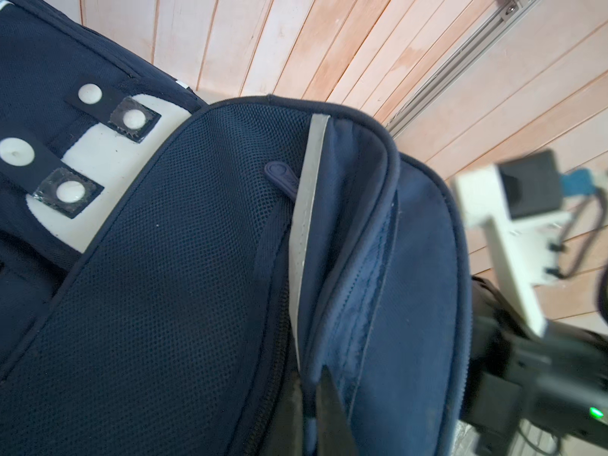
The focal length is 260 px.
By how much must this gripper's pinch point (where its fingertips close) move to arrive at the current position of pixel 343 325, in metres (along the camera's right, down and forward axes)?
(0.014, -0.019, 0.002)

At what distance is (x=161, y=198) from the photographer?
15.4 cm

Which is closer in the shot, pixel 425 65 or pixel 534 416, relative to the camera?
pixel 534 416

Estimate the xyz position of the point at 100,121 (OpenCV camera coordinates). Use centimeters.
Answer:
(-16.0, -7.8, 20.6)

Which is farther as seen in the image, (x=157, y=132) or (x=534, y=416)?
(x=157, y=132)

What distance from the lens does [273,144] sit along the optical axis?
0.15 meters

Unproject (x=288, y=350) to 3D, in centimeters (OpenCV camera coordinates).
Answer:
(-0.7, 5.2, 11.4)

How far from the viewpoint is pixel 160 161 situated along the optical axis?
0.16 metres

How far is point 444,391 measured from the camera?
93mm

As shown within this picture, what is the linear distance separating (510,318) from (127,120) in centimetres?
30.1

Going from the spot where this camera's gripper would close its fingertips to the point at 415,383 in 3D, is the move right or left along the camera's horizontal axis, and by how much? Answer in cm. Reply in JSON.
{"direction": "right", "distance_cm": 4.1}

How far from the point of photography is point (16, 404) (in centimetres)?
12.6

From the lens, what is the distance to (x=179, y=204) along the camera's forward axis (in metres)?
0.15

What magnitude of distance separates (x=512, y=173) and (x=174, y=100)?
0.811 ft

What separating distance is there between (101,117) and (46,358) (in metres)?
0.17

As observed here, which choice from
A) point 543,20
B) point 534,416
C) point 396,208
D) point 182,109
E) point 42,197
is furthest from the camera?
point 543,20

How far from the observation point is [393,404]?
0.09 metres

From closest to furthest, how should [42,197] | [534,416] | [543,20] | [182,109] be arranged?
[534,416] < [42,197] < [182,109] < [543,20]

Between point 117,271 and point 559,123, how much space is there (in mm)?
771

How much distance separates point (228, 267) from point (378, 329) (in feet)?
0.27

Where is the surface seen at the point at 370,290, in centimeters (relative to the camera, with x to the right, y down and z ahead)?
(2.7, 2.4, 10.3)

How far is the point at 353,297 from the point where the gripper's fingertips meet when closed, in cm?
3.4

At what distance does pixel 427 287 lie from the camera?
0.344 feet

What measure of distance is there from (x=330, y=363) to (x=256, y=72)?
0.50m

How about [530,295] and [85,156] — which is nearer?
[530,295]

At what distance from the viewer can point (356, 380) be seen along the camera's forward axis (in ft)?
0.30

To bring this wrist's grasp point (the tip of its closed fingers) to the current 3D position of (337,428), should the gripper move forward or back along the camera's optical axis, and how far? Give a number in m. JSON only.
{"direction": "back", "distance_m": 0.029}
